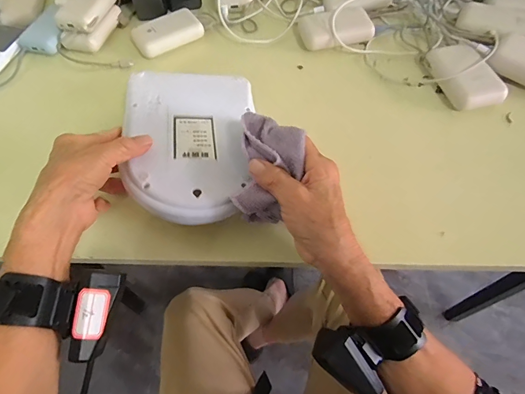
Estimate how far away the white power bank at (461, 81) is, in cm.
45.7
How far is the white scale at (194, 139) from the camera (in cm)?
40.3
